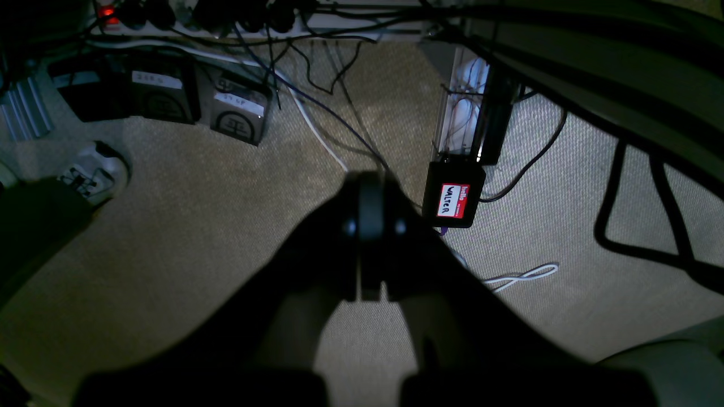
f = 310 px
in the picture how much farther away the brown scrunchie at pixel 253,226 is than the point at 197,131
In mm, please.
not in frame
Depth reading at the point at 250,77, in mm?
566 millimetres
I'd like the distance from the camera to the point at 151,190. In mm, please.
694 millimetres
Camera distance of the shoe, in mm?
651 millimetres
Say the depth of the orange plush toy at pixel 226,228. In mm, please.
orange plush toy not found
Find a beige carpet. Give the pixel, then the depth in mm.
197,226, 742 millimetres
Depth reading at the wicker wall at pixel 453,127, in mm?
no wicker wall in view
